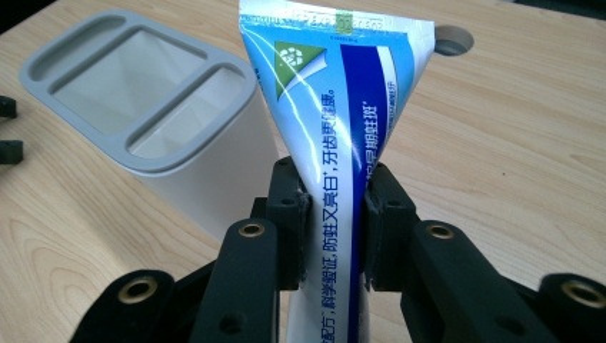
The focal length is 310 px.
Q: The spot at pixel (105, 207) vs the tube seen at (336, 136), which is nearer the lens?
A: the tube seen at (336, 136)
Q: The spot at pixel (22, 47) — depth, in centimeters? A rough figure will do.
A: 41 cm
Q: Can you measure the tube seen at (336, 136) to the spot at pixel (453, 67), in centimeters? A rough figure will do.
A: 26 cm
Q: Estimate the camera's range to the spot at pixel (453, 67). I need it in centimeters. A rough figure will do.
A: 29 cm
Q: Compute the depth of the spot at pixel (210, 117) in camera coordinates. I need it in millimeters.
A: 156 mm
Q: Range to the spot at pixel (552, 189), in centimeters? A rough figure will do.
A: 22 cm
